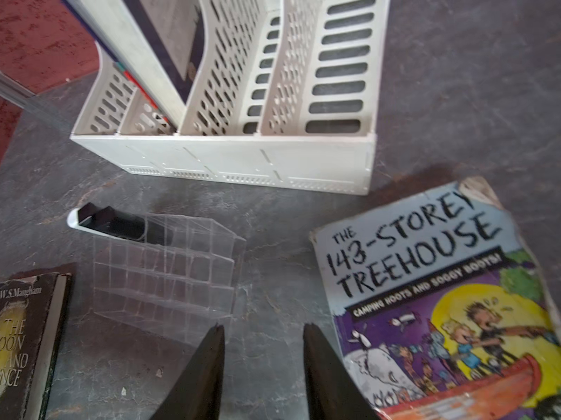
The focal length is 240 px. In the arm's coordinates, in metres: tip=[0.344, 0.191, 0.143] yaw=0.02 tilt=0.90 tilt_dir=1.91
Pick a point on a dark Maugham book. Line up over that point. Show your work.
Dark Maugham book: pixel (10, 366)
Going straight down, the gripper lands at: (315, 321)
Offset right in the image ≈ -0.373 m
Offset up in the image ≈ -0.056 m
Image right, in the arm's axes = (cos(yaw), sin(yaw)) = (cos(0.02), sin(0.02)) = (1.000, 0.020)
Image up, in the arm's axes = (-sin(yaw), cos(yaw)) = (-0.020, 1.000)
Move = offset right × image right + offset up × image up = -0.373 × (1.000, 0.020) + (-0.056) × (-0.020, 1.000) = (-0.372, -0.063) m
Target = tip + move = (0.344, 0.191) + (-0.372, -0.063) = (-0.028, 0.128) m
Distance to move = √((-0.372)² + (-0.063)²) = 0.377 m
Lined up before the move (within 0.02 m)? 0.377 ≥ 0.02, so no
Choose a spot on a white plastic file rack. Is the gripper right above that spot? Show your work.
White plastic file rack: pixel (277, 124)
Going straight down, the gripper lands at: (315, 321)
Offset right in the image ≈ -0.012 m
Offset up in the image ≈ 0.155 m
Image right, in the arm's axes = (cos(yaw), sin(yaw)) = (cos(0.02), sin(0.02)) = (1.000, 0.020)
Image up, in the arm's axes = (-sin(yaw), cos(yaw)) = (-0.020, 1.000)
Move = offset right × image right + offset up × image up = -0.012 × (1.000, 0.020) + 0.155 × (-0.020, 1.000) = (-0.015, 0.155) m
Target = tip + move = (0.344, 0.191) + (-0.015, 0.155) = (0.329, 0.346) m
Distance to move = √((-0.015)² + 0.155²) = 0.156 m
Lined up (within 0.02 m)? 0.156 ≥ 0.02, so no
